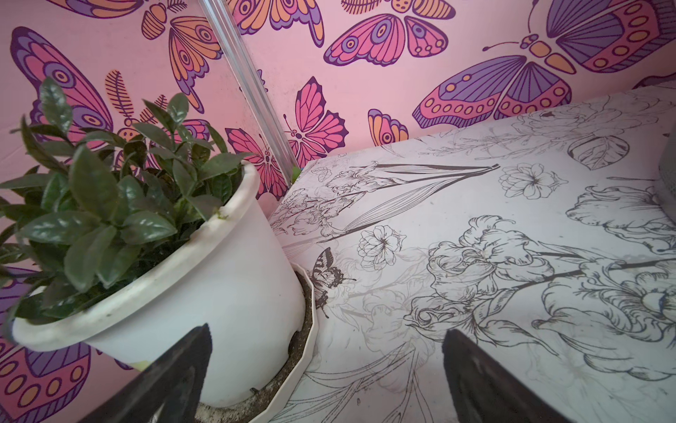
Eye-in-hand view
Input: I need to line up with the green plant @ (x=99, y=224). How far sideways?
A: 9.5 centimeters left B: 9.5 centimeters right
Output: A: 9.5 centimeters left
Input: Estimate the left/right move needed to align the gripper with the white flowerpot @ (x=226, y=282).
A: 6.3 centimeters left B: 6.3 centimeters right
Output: A: 6.3 centimeters left
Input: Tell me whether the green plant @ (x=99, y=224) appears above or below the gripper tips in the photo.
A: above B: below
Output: A: above
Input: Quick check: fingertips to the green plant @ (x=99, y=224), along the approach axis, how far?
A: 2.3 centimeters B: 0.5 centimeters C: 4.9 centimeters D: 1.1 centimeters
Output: A: 2.3 centimeters
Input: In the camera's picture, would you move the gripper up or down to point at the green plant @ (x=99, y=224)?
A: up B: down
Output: A: up
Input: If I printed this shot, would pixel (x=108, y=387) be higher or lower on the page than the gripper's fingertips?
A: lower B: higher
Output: A: lower
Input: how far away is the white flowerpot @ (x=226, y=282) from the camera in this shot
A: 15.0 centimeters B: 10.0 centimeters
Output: A: 15.0 centimeters
